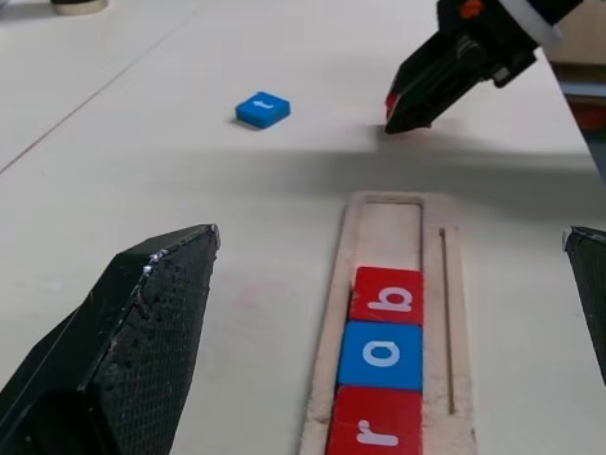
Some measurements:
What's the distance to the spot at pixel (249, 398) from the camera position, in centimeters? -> approximately 20.4 cm
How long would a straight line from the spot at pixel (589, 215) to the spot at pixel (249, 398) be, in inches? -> approximately 8.1 in
